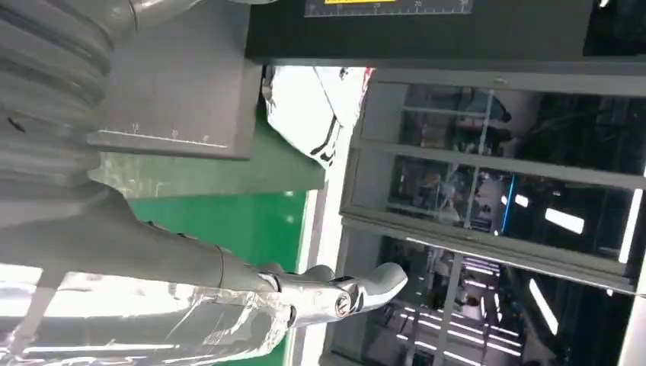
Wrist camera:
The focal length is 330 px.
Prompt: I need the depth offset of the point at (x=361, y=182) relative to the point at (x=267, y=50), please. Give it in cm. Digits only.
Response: 214.6

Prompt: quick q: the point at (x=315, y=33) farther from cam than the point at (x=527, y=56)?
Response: yes

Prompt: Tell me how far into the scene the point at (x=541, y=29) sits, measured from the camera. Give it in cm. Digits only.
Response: 28.7

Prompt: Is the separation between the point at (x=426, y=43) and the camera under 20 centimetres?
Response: no

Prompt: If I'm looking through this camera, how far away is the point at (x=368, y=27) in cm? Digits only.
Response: 35.7

